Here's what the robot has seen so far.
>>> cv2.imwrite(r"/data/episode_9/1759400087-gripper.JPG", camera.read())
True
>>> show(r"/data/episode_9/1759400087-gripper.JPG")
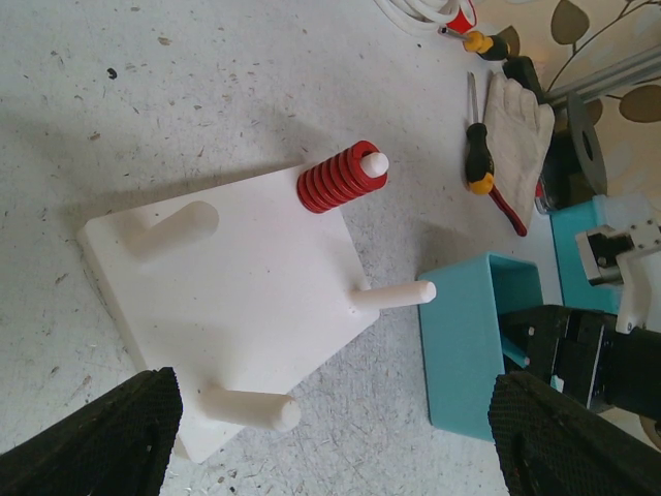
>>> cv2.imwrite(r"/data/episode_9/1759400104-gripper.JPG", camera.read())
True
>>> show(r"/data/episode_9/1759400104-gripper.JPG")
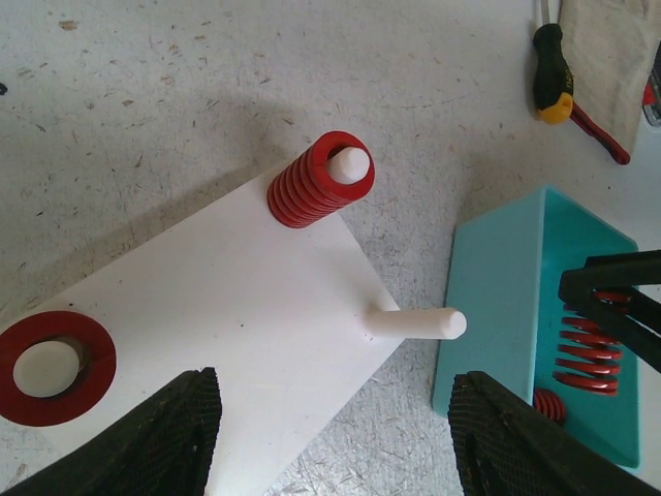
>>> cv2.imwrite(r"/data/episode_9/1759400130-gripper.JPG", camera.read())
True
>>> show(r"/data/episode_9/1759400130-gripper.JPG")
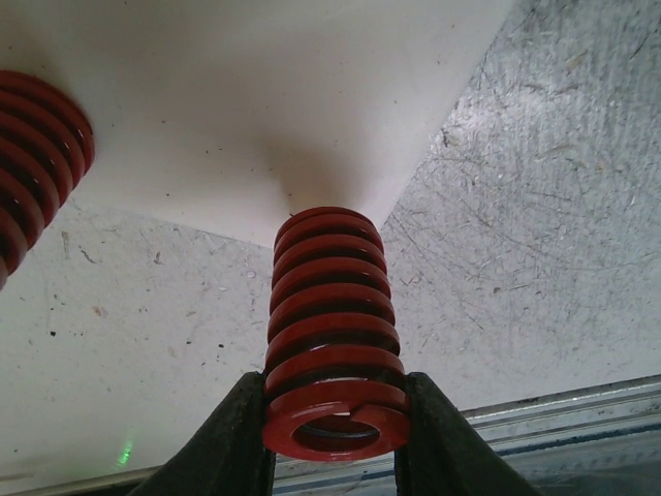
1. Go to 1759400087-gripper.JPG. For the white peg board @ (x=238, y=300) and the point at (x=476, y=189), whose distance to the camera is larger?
the point at (x=476, y=189)
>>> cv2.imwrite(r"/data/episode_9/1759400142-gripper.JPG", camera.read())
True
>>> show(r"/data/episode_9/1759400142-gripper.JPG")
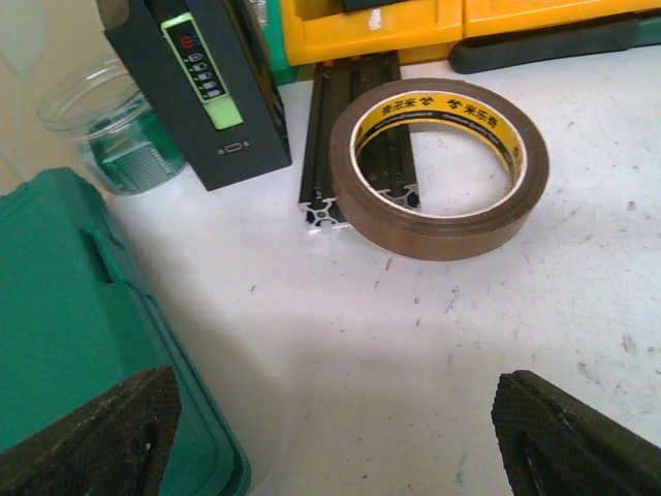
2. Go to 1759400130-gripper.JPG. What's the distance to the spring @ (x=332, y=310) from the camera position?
about 3.6 inches
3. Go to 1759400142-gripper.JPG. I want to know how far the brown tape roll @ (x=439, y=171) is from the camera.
about 8.5 inches
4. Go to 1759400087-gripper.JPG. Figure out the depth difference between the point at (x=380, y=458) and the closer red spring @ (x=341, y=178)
about 2.0 inches
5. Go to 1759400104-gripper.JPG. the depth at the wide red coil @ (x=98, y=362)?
about 4.4 inches
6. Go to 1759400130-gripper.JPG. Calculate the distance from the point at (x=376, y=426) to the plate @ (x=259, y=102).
about 3.6 inches
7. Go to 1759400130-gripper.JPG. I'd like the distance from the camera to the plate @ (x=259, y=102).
about 4.6 inches
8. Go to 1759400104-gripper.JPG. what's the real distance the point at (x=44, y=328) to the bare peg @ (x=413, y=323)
about 5.5 inches
